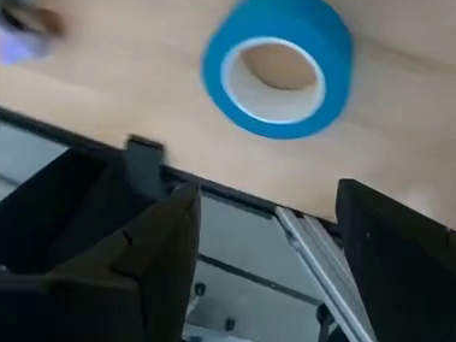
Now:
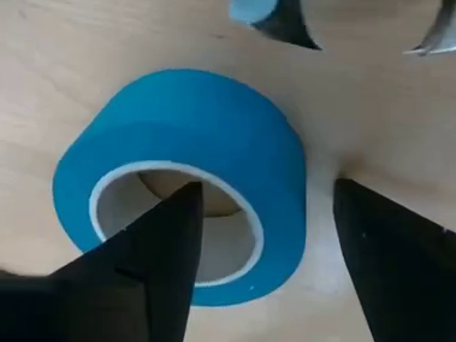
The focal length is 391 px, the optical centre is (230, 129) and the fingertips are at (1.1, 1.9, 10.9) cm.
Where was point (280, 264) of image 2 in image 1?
[331, 109]
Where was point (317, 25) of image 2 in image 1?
out of view
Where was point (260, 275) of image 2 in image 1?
[319, 117]
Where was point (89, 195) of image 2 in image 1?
[223, 62]
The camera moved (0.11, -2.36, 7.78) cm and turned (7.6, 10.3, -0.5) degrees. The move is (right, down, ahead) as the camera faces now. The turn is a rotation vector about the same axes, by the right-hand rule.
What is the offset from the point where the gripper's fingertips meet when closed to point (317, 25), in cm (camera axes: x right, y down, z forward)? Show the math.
Match in image 1: out of view, so can't triangulate
Depth by eye ≈ 9.0 cm
Right of the camera = (x - centre x) * depth / focal length = (317 - 230) * 9.0 / 391 = 2.0 cm
Down from the camera = (y - centre y) * depth / focal length = (25 - 129) * 9.0 / 391 = -2.4 cm
Offset = (right, down, depth) - fingertips = (2.0, -2.4, 9.0) - (1.1, 1.9, 10.9) = (0.9, -4.3, -1.9) cm
Would closing now pinch that exact spot? no
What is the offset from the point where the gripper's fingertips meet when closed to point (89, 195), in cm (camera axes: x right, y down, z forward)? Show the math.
Match in image 1: (223, 62)
Lens distortion: small
Without the rotation = (223, 62) rotated by (-7.6, -10.3, 0.5) degrees = (153, 113)
Parallax in y = 113 - 195 = -82 px
Pixels from centre = 113 - 129 = -16 px
Depth = (focal length * move down - pixels from centre * move ahead) / parallax = (391 * (-2.36) - (-16) * 7.78) / (-82) = (-922.76 - (-124.48)) / (-82) = -798.28 / (-82) = 9.7 cm
Right of the camera = (x - centre x) * depth / focal length = (89 - 230) * 9.7 / 391 = -3.5 cm
Down from the camera = (y - centre y) * depth / focal length = (195 - 129) * 9.7 / 391 = 1.6 cm
Offset = (right, down, depth) - fingertips = (-3.5, 1.6, 9.7) - (1.1, 1.9, 10.9) = (-4.6, -0.3, -1.2) cm
Would closing now pinch that exact spot? maybe
